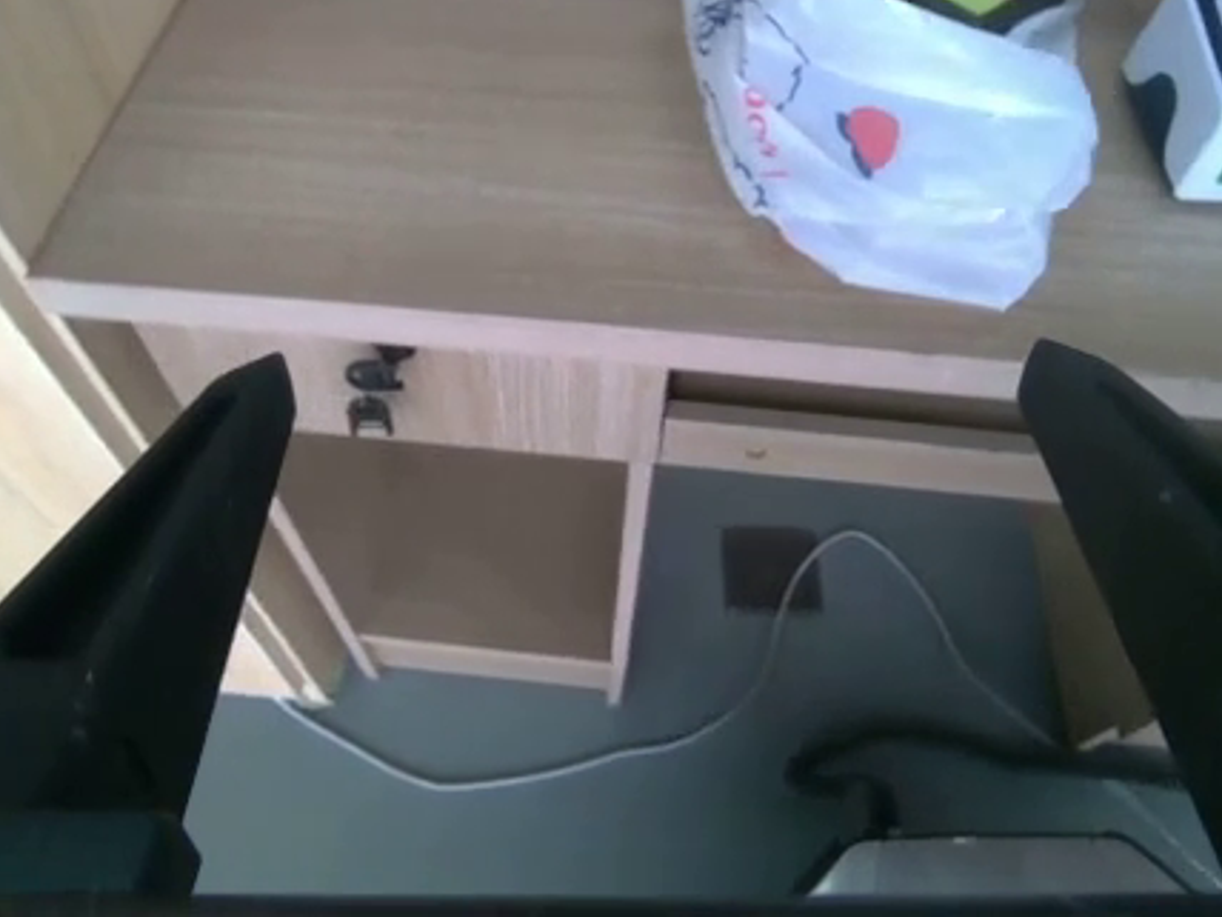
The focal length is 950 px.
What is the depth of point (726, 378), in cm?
52.8
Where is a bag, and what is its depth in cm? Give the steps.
Position in the image: (903, 127)
Endpoints: (706, 98), (1089, 98)
Apparent span = 1089 − 706 = 383 px
Real span ≈ 15.5 cm
Distance from the camera = focal length × real span ÷ apparent span = 950 × 15.5 ÷ 383 = 38.4 cm
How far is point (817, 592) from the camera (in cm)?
109.3
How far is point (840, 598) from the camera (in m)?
1.091
